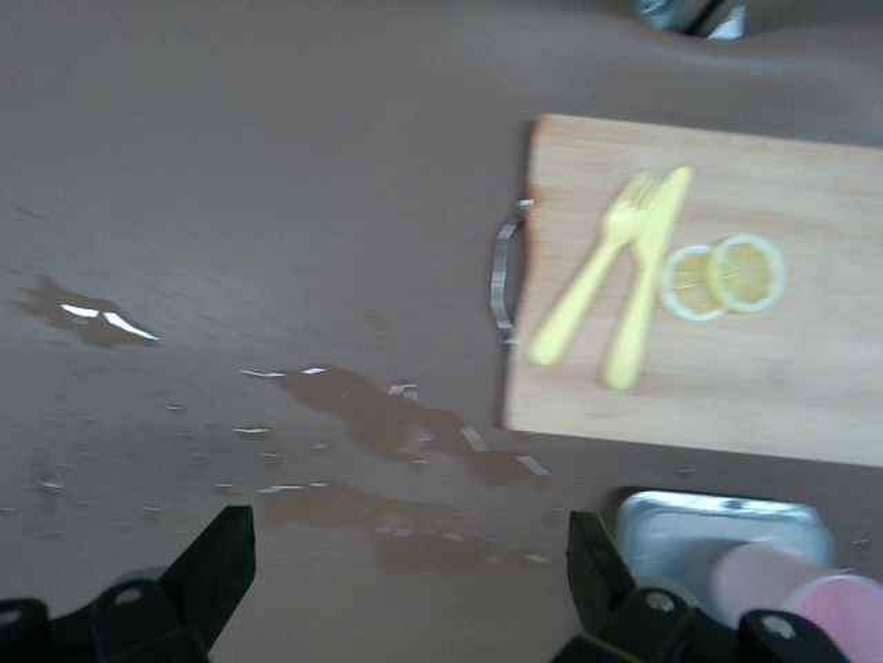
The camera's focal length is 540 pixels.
[request] Work out how much the end effector should move sideways and vertically to point at the cutting board @ 782,380.
[reply] 26.5 centimeters right / 0.9 centimeters up
[request] How much more forward travel do the fingers need to be level with the cutting board @ 782,380?
[reply] 23.9 centimeters
